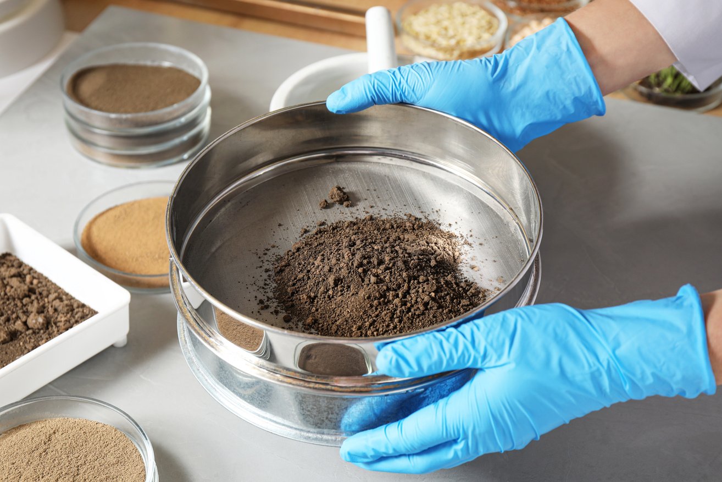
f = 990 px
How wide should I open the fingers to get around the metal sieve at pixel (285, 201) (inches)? 8.2
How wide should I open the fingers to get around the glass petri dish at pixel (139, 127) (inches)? 3.9
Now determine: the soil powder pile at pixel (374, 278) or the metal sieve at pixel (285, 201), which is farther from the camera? metal sieve
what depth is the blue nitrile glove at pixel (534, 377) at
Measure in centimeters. 47.0
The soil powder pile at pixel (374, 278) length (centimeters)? 10.3
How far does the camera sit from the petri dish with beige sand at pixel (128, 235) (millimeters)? 615
